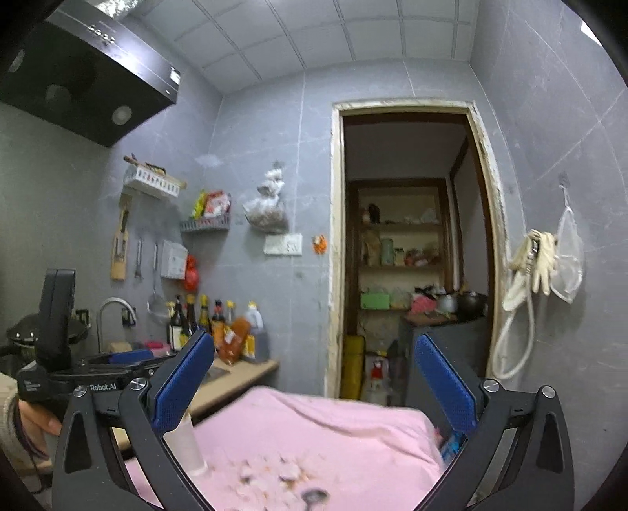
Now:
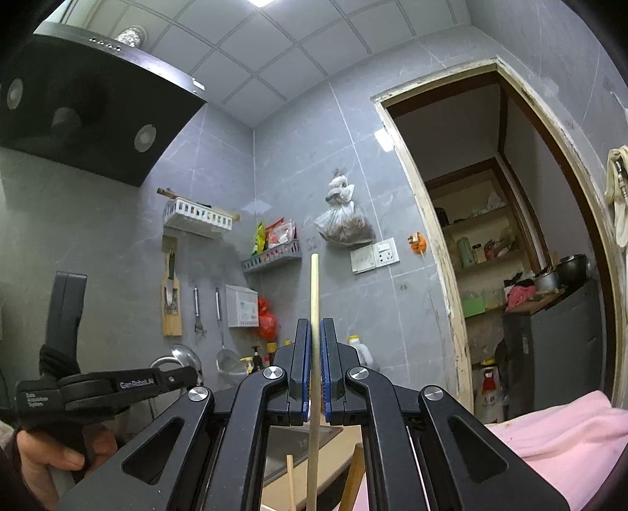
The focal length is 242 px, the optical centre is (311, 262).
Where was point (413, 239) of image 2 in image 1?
[316, 241]
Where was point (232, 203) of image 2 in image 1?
[185, 166]
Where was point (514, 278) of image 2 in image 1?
[426, 288]
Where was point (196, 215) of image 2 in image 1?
[151, 182]
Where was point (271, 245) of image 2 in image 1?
[206, 214]
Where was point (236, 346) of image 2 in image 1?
[164, 292]
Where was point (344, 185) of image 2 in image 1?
[276, 179]
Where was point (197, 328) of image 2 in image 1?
[136, 275]
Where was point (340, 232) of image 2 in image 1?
[260, 220]
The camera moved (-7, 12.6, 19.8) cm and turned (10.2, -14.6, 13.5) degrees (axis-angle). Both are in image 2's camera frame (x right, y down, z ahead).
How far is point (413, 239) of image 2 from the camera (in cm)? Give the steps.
In image 1: (316, 241)
Lens distortion: too large to triangulate
Estimated depth ≈ 74.2 cm
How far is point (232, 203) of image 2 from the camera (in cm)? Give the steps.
In image 1: (185, 166)
Lens distortion: too large to triangulate
Estimated depth ≈ 109.2 cm
